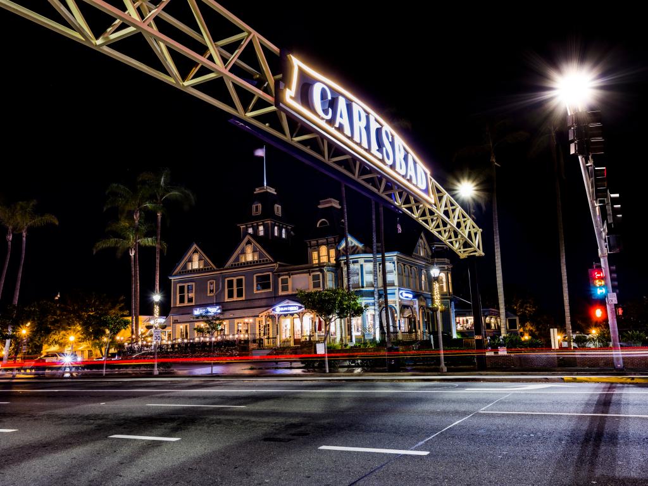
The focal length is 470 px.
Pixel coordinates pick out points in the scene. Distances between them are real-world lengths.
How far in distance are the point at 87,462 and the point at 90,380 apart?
21446mm

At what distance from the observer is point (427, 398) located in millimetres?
12352

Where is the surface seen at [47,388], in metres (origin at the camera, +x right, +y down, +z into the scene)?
(-12.25, 6.44, 20.97)

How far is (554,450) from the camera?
21.7 ft

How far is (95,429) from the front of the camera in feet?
31.9

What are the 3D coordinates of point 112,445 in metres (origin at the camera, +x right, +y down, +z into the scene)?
(-3.65, 3.49, 8.17)

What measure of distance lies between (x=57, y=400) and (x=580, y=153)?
59.4 ft

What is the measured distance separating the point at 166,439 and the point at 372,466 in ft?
13.5

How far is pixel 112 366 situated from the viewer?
34.8 metres

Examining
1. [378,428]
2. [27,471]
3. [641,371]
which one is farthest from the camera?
[641,371]

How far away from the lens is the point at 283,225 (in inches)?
2298

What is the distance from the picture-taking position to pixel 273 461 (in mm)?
6680

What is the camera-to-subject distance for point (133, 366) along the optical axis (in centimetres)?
3612

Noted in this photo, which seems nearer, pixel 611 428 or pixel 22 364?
pixel 611 428

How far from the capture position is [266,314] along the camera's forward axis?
159ft

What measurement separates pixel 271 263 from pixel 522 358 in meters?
31.2

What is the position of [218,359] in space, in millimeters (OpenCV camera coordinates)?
(-8559, 9377, 38188)

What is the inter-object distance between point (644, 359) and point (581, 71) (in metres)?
13.0

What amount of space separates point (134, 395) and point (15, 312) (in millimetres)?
34809

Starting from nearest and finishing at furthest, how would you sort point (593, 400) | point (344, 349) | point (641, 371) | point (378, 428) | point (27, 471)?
point (27, 471), point (378, 428), point (593, 400), point (641, 371), point (344, 349)

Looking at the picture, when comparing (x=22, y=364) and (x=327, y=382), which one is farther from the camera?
(x=22, y=364)

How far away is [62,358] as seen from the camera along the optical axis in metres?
44.4

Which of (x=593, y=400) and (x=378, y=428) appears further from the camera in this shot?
(x=593, y=400)
